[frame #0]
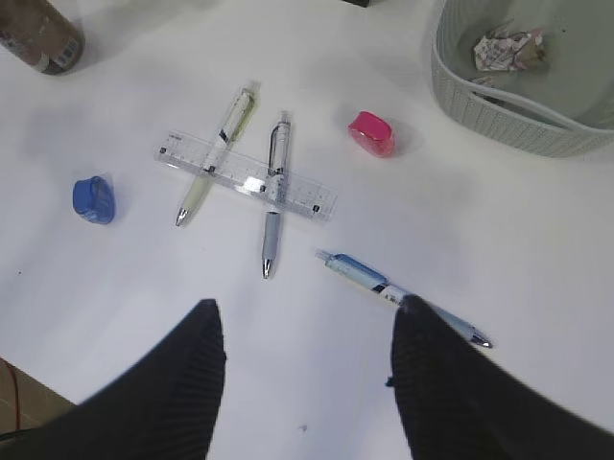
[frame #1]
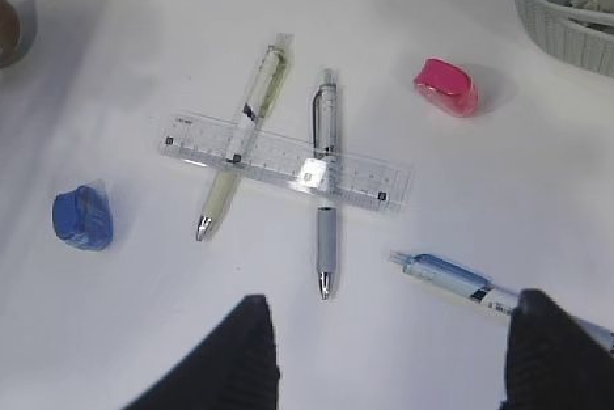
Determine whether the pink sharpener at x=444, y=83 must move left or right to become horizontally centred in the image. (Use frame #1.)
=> left
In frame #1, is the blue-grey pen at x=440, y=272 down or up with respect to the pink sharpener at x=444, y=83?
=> down
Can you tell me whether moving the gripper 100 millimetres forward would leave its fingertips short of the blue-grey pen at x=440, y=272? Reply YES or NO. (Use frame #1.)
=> YES
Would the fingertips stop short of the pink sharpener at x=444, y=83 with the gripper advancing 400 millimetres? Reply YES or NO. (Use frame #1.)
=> NO
